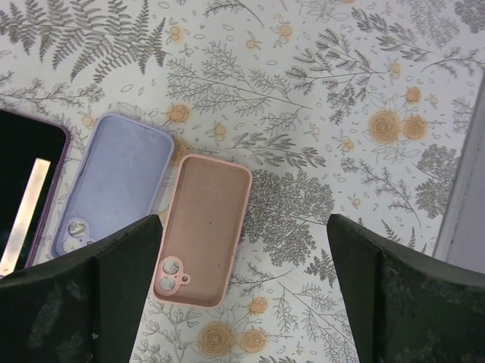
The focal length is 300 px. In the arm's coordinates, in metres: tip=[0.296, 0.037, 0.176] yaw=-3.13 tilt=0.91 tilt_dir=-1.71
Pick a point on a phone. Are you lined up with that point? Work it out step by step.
Phone: pixel (32, 145)
Spot straight below the gripper: (215, 207)
Offset right in the picture ~ -0.168 m
Offset up in the picture ~ 0.060 m
Picture right, in the arm's axes = (cos(yaw), sin(yaw)) = (cos(-3.13), sin(-3.13)) = (-1.000, -0.012)
Picture up, in the arm's axes = (-sin(yaw), cos(yaw)) = (0.012, -1.000)
Move = offset right * picture right + offset up * picture up = -0.168 * (-1.000, -0.012) + 0.060 * (0.012, -1.000) = (0.169, -0.058) m
Target = tip + move = (0.296, 0.037) + (0.169, -0.058) = (0.465, -0.021) m
Distance to move = sqrt(0.169**2 + (-0.058)**2) = 0.179 m
Lined up (within 0.02 m)? 0.179 >= 0.02, so no
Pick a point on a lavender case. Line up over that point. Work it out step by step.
Lavender case: pixel (129, 153)
Spot straight below the gripper: (215, 207)
Offset right in the picture ~ -0.084 m
Offset up in the picture ~ 0.055 m
Picture right, in the arm's axes = (cos(yaw), sin(yaw)) = (cos(-3.13), sin(-3.13)) = (-1.000, -0.012)
Picture up, in the arm's axes = (-sin(yaw), cos(yaw)) = (0.012, -1.000)
Move = offset right * picture right + offset up * picture up = -0.084 * (-1.000, -0.012) + 0.055 * (0.012, -1.000) = (0.085, -0.054) m
Target = tip + move = (0.296, 0.037) + (0.085, -0.054) = (0.381, -0.017) m
Distance to move = sqrt(0.085**2 + (-0.054)**2) = 0.101 m
Lined up before moving (within 0.02 m)? 0.101 >= 0.02, so no
